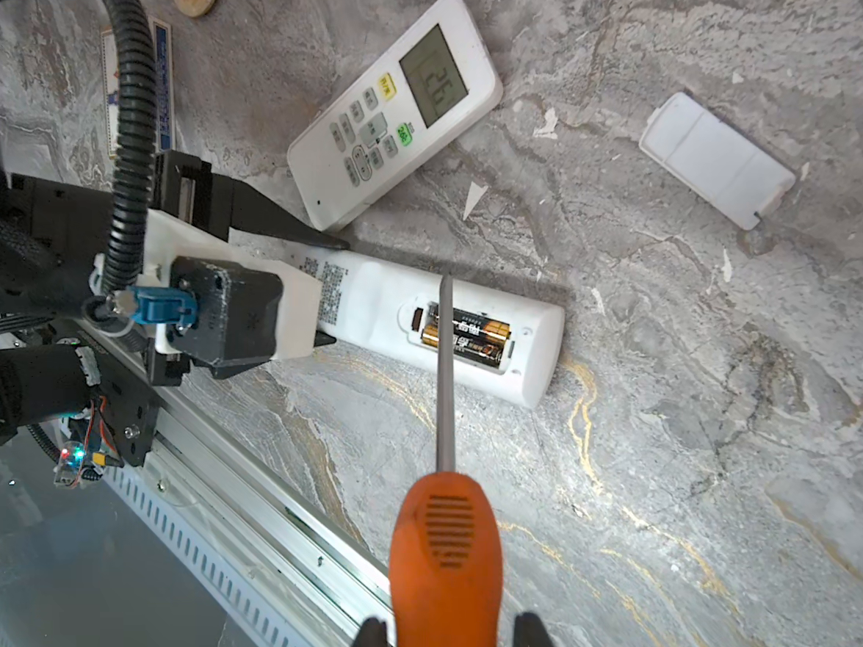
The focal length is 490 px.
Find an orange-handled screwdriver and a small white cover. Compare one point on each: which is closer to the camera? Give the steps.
Orange-handled screwdriver: pixel (446, 540), depth: about 9.0 cm
Small white cover: pixel (718, 159), depth: about 20.5 cm
Depths: 9.0 < 20.5
Closer: orange-handled screwdriver
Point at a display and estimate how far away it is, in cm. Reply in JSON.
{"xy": [435, 76], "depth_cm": 24.6}
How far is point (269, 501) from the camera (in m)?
0.37
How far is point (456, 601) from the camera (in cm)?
8.3
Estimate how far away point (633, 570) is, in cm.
24.7
